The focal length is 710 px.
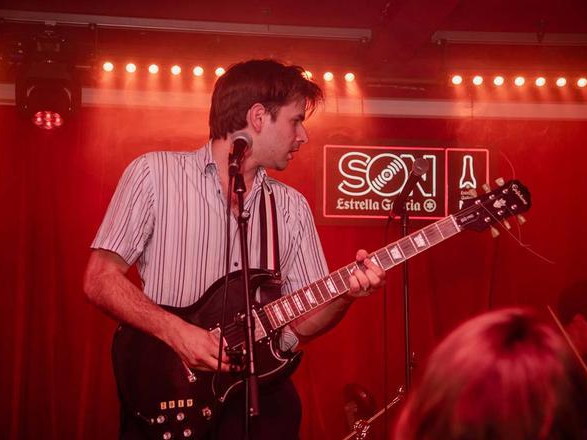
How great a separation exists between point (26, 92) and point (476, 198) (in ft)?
12.5

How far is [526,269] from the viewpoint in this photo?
6655mm

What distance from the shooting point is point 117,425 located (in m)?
6.16

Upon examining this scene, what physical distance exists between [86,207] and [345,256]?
2.33m

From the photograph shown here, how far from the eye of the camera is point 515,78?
6419 mm

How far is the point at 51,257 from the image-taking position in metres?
6.20

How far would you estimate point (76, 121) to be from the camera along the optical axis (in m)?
6.34

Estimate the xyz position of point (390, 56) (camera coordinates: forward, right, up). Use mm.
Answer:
(5904, 803, 1353)

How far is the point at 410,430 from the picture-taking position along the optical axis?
3.56 feet

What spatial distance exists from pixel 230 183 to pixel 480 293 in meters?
4.53

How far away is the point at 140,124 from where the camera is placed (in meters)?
6.44

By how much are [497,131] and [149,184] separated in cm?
437

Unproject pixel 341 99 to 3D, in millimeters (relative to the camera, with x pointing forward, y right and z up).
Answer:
(6639, 446, 1120)

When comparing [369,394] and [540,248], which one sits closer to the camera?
[369,394]

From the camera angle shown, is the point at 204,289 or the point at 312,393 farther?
the point at 312,393

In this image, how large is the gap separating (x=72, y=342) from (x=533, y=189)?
4395mm

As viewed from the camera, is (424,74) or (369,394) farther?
(424,74)

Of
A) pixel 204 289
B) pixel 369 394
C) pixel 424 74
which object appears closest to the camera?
pixel 204 289

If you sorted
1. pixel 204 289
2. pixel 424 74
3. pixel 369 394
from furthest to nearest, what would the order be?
pixel 424 74, pixel 369 394, pixel 204 289

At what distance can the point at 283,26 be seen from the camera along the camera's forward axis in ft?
20.0

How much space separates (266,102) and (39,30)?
292 cm

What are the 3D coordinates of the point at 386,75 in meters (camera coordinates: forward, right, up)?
(6.32, 0.82, 1.28)

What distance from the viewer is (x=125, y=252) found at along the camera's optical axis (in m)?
3.14
